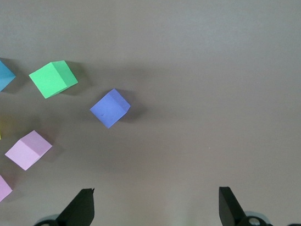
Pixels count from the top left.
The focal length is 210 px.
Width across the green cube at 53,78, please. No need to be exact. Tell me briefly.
Maybe 8 centimeters.

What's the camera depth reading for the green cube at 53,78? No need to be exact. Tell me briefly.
It's 46 centimeters away.

